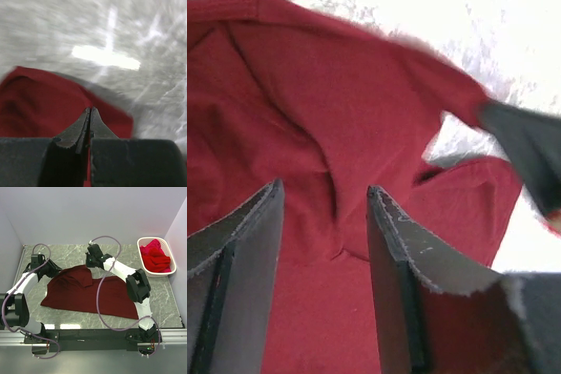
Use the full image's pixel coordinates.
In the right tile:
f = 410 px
How far should I advance the hand so its fingertips are level with the rumpled maroon cloth at x=268, y=89?
98 mm.

Relative to my fingertips, how far to the side is the rumpled maroon cloth at x=268, y=89?
Left by 38 mm.

